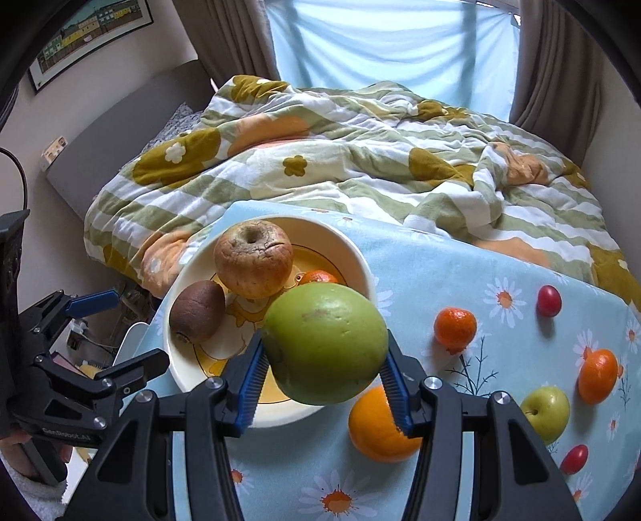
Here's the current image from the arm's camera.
How wide should I open the fingers to get around the wrinkled brown apple seen at <253, 258>? roughly 6.8 centimeters
What distance separates the big green apple seen at <324, 344> from the camera? roughly 8.0 centimeters
What's the grasp width for the big green apple seen at <324, 344>? roughly 4.8 centimeters
Range to the wrinkled brown apple seen at <253, 258>? roughly 18.6 centimeters
The cream duck-print bowl seen at <353, 249> is how far from the camera? roughly 21.2 centimeters
What is the direct line distance between the big green apple seen at <324, 344> and the cream duck-print bowl seen at <353, 249>? roughly 14.3 centimeters
